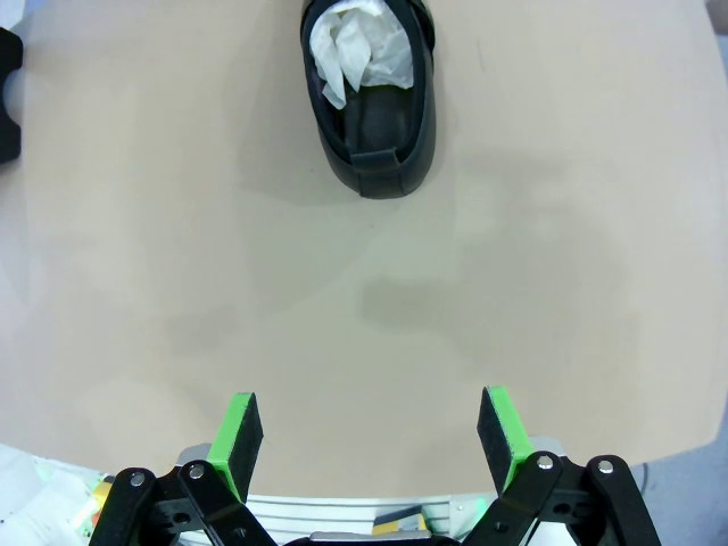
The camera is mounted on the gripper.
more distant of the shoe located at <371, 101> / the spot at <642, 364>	The spot at <642, 364>
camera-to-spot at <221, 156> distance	318mm
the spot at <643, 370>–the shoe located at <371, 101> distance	319mm
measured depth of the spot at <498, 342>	317mm
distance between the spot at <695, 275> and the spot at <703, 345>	70mm
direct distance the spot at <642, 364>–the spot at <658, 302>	57mm
